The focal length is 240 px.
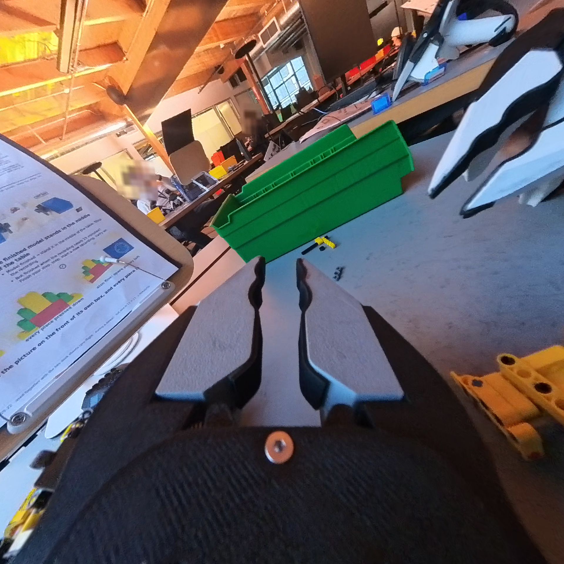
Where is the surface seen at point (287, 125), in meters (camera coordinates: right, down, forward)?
(0.021, -0.607, 0.918)

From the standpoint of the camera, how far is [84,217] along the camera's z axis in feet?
1.107

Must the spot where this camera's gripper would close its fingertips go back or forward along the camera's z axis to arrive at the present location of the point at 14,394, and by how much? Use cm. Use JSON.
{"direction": "forward", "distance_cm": 9.0}

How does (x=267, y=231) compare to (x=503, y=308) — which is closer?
(x=503, y=308)

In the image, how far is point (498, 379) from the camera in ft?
0.383

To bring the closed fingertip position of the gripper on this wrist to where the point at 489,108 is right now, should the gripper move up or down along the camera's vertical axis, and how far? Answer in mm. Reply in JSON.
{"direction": "up", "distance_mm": 90}

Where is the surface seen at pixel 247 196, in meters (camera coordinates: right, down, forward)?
(-0.076, -0.191, 0.526)

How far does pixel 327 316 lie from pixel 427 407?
40 millimetres

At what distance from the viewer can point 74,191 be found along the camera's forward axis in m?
0.345

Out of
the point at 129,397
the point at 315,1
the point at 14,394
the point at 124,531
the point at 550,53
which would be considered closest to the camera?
the point at 124,531

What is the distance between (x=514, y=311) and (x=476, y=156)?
0.351ft

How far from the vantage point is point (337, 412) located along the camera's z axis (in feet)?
0.194

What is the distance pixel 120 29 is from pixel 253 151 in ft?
12.389

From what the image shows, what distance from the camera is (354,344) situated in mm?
78

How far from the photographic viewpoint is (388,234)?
0.293 meters

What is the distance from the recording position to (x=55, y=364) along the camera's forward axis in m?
0.264

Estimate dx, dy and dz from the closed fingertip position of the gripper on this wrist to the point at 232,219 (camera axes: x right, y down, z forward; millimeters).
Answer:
(-73, -77, 199)

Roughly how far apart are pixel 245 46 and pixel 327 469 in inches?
202.37

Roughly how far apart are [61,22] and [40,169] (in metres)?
4.890

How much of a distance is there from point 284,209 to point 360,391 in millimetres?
315

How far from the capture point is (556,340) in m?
0.134

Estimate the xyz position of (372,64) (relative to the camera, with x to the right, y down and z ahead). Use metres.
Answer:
(1.442, -3.484, 3.790)

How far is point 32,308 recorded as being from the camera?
0.276 m

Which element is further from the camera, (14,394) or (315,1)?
(315,1)

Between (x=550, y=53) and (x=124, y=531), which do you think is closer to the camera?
(x=124, y=531)

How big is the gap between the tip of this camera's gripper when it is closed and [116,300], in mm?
275

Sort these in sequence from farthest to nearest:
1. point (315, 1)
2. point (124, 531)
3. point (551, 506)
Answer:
point (315, 1)
point (551, 506)
point (124, 531)
